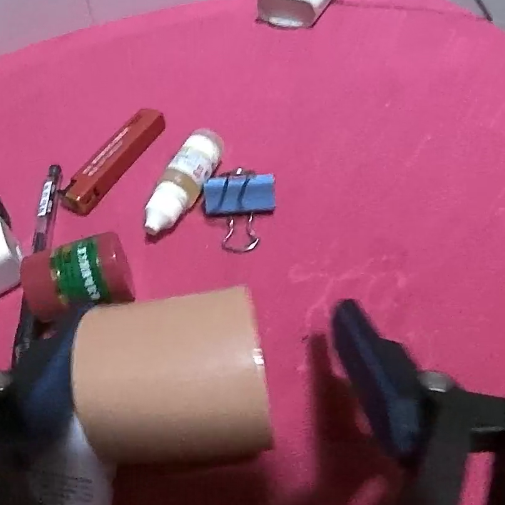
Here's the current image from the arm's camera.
If the white bottle at (74, 484) and the blue clip were lined up directly in front of the lens without changing how far each is from it, which would be at least partly hidden, the blue clip or the white bottle at (74, 484)? Return JSON. Answer: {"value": "the blue clip"}
Sorting by position in the frame with the highest in the image listed first, which of the blue clip or the white bottle at (74, 484) comes first? Return JSON. Answer: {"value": "the blue clip"}
Would moving the white bottle at (74, 484) rightward in the camera view bring it horizontally closer to the tan tape roll? Return JSON. Answer: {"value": "yes"}
In the camera view, does sliding the white bottle at (74, 484) away from the dropper bottle at (184, 178) mean moving it right or left? Return JSON. Answer: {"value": "left"}
Starting from the centre of the picture, which direction leads away from the tan tape roll, right or left? Return JSON. Answer: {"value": "right"}
If y increases upward from the bottom of the image, is the y of the blue clip minus the y of the white bottle at (74, 484) positive or negative? Return JSON. Answer: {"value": "positive"}
